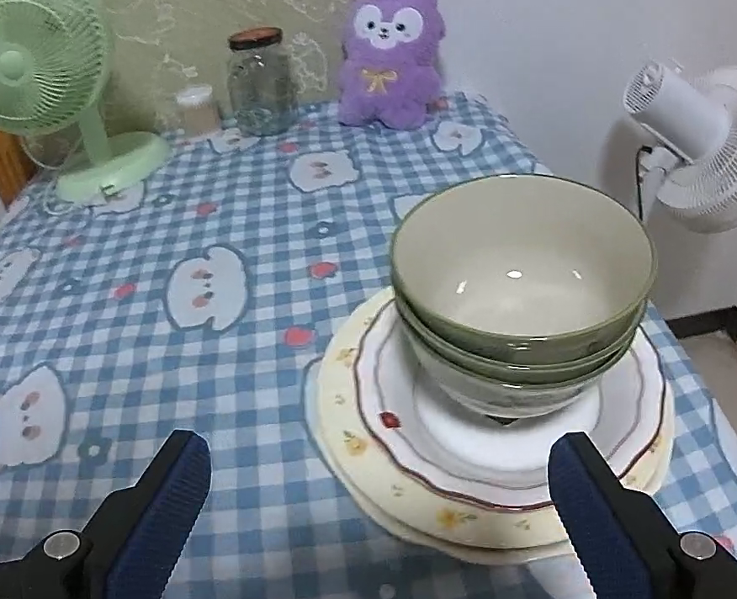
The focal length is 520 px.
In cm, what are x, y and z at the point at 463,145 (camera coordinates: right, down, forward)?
(11.3, -18.4, 59.4)

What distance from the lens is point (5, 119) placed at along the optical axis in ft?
1.524

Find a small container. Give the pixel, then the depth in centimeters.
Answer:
(198, 108), 63.9 centimeters

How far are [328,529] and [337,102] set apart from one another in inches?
24.79

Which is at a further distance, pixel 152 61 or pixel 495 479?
pixel 152 61

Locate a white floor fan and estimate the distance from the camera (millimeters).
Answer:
(719, 145), 614 millimeters

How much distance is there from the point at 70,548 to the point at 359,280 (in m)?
0.361

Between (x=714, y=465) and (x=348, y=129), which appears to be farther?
(x=348, y=129)

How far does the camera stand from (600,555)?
81 millimetres

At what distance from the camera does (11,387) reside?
35.4 cm

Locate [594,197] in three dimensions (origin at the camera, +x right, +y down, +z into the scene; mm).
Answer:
(119, -54, 253)

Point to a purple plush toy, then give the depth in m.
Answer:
(391, 61), 0.602 m

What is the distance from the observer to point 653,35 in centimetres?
70.7

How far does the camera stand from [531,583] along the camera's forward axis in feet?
0.750

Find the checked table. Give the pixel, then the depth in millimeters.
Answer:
(181, 314), 407 millimeters

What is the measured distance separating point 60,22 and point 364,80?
0.376 meters

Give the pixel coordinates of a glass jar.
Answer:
(261, 82)

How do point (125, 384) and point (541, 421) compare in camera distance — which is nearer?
point (541, 421)

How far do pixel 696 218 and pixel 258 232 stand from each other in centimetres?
61.9

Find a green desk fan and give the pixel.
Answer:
(38, 78)

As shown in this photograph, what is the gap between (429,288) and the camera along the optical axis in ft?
0.826

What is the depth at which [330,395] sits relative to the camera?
283 mm

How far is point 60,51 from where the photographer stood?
1.401 feet
